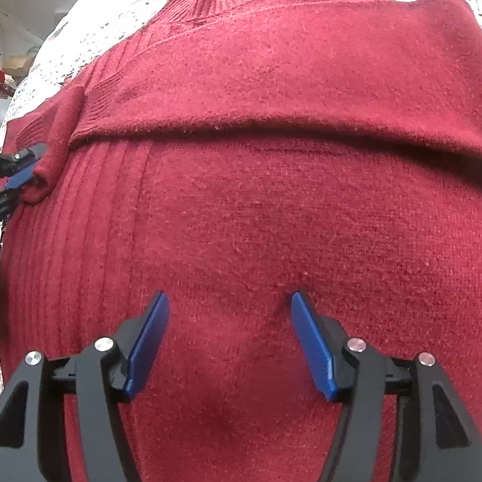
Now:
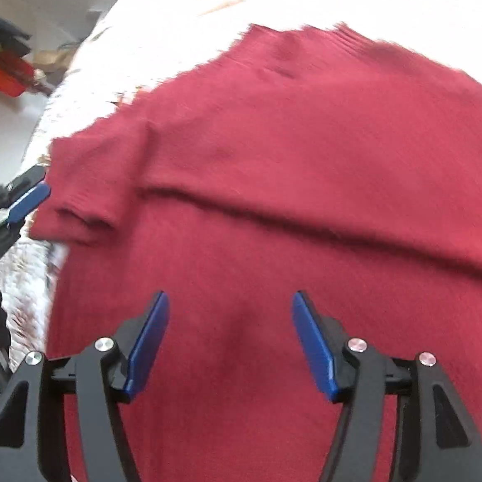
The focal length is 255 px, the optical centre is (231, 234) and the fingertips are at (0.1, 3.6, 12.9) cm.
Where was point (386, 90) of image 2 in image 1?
[286, 12]
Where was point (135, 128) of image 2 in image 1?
[70, 95]
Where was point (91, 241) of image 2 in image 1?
[37, 199]
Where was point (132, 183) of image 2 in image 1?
[63, 142]
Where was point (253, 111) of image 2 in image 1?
[161, 57]
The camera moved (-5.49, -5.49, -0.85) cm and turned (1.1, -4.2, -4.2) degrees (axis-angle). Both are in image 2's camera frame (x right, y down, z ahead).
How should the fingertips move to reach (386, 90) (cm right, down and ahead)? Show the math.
Match in image 1: (286, 12)
Lens distortion: too large to triangulate
Estimated depth ≈ 15.0 cm
Right of the camera ≈ 12.2 cm
Down from the camera ≈ -11.4 cm
From the fingertips = (right, down, depth) − fingertips = (12.2, -11.4, 15.0) − (0.1, 3.6, 12.9) = (12.1, -15.0, 2.1) cm
Between the fingers? no
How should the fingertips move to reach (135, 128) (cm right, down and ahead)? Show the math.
Match in image 1: (70, 95)
Lens distortion: too large to triangulate
Estimated depth ≈ 24.2 cm
Right of the camera ≈ -10.3 cm
Down from the camera ≈ -11.3 cm
From the fingertips = (right, down, depth) − fingertips = (-10.3, -11.3, 24.2) − (0.1, 3.6, 12.9) = (-10.4, -14.9, 11.3) cm
Between the fingers? no
